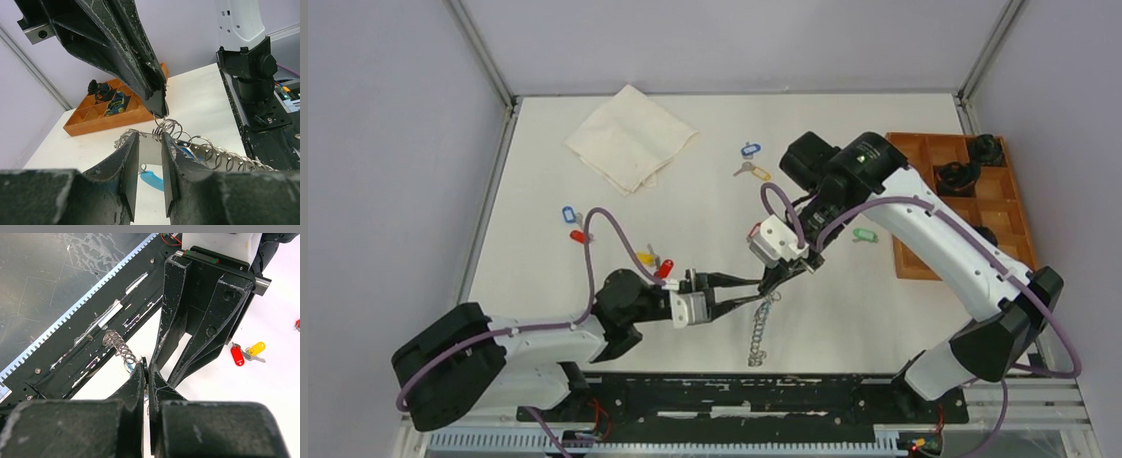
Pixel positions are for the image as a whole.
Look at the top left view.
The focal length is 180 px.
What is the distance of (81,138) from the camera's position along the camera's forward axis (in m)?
0.62

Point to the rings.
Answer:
[206, 150]

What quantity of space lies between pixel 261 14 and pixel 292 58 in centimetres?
19.3

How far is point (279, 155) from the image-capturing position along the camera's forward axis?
0.997 ft

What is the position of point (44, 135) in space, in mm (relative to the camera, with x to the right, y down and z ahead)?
(-460, 98, 769)

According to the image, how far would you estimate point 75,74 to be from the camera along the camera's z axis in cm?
79.9

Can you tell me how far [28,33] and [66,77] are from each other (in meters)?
0.76

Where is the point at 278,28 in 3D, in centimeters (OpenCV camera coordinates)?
(40.8, -27.1, 58.7)

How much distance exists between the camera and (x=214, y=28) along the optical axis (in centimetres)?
61.6

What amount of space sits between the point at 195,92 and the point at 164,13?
289mm

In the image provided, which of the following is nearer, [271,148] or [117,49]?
[117,49]

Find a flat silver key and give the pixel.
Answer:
[151,150]

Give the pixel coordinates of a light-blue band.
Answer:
(152, 181)

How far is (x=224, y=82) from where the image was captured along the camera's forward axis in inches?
20.57

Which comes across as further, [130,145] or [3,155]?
[3,155]

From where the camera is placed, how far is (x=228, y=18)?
296 mm

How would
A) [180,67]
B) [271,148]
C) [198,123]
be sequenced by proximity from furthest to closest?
1. [180,67]
2. [198,123]
3. [271,148]

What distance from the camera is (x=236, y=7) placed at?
0.917ft

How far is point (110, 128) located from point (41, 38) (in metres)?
0.47

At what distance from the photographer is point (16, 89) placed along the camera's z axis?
0.71 m
